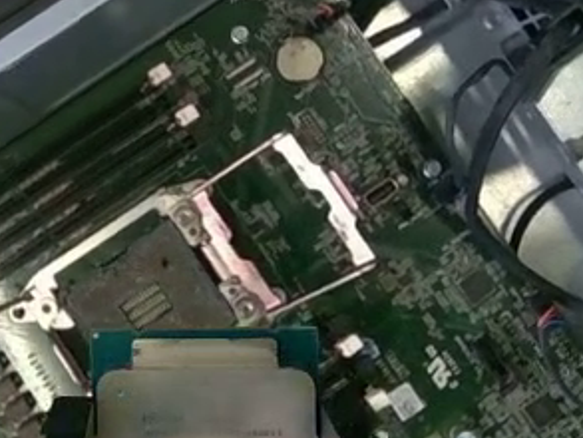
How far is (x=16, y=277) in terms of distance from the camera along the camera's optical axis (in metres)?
0.329

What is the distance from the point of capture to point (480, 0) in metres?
0.364

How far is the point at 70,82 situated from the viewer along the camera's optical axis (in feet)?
1.007

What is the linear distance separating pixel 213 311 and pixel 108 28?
0.431ft

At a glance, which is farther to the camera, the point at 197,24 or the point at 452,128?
the point at 452,128

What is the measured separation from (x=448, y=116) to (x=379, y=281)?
0.266 feet

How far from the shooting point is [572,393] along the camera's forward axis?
35.5 centimetres

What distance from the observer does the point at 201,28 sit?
33.6 cm

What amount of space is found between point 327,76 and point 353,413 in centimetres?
21.3

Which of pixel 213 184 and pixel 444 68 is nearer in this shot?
pixel 213 184

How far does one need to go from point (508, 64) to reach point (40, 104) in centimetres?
20.8

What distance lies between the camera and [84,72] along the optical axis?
0.998 feet

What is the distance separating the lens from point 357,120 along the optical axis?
34.8 cm

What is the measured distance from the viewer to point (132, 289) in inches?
13.13

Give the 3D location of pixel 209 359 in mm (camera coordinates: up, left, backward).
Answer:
(-28, 17, -163)

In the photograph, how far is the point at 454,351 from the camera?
14.10 inches

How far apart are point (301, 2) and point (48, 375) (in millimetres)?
191

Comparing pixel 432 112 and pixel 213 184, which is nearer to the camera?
pixel 213 184

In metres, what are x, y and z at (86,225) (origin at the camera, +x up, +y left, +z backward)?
(-0.003, 0.087, -0.332)

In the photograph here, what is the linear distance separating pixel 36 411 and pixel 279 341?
0.658ft

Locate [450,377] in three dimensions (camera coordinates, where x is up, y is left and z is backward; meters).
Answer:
(-0.066, -0.065, -0.358)
